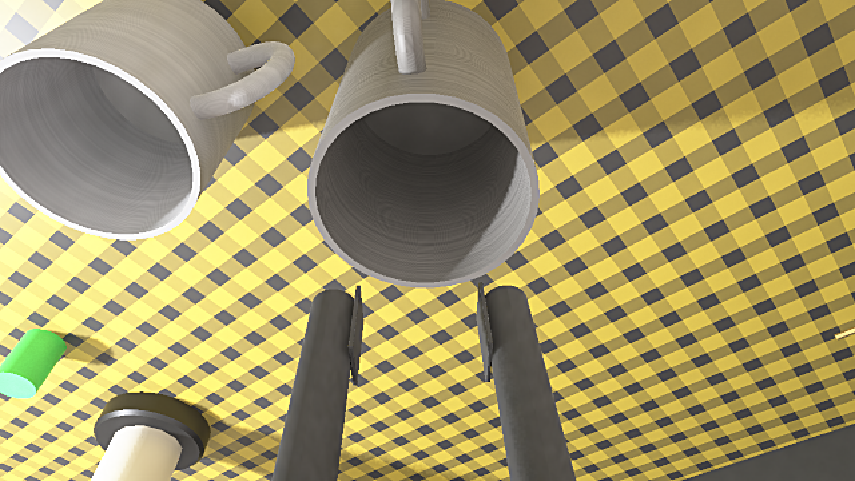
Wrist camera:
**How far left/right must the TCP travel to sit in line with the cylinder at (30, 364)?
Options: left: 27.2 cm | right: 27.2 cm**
left: 27.2 cm

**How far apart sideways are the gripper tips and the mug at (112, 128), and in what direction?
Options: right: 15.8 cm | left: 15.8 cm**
left: 15.8 cm

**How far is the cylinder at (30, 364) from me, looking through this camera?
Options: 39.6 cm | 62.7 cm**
39.6 cm

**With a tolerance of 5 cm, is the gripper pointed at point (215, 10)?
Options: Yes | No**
No

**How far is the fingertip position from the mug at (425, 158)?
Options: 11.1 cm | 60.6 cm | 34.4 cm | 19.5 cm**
19.5 cm

